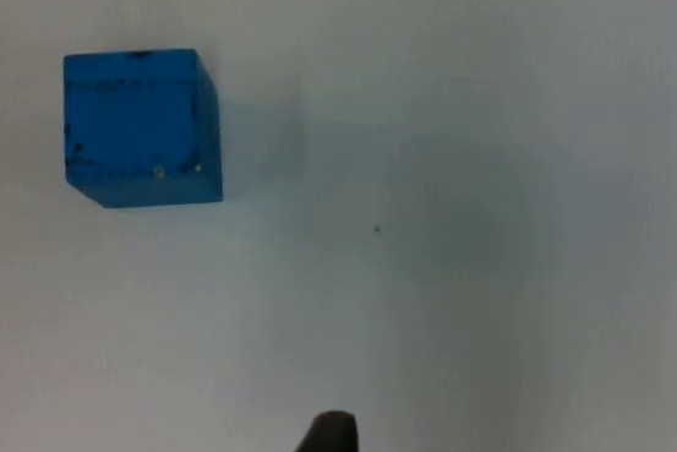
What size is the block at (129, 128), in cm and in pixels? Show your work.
True size: about 6.1 cm
Opposite edges: (64, 132), (218, 124)
Size in pixels = sqrt((218 - 64)^2 + (132 - 124)^2) = 154 px
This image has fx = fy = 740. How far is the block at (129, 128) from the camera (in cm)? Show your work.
Depth = focal length * true size / size in pixels = 740 * 6.1 / 154 = 29.3 cm
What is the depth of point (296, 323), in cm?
32.6
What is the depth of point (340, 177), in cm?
33.6
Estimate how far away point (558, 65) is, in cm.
34.9
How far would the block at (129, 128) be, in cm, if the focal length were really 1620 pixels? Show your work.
Depth = focal length * true size / size in pixels = 1620 * 6.1 / 154 = 64.2 cm
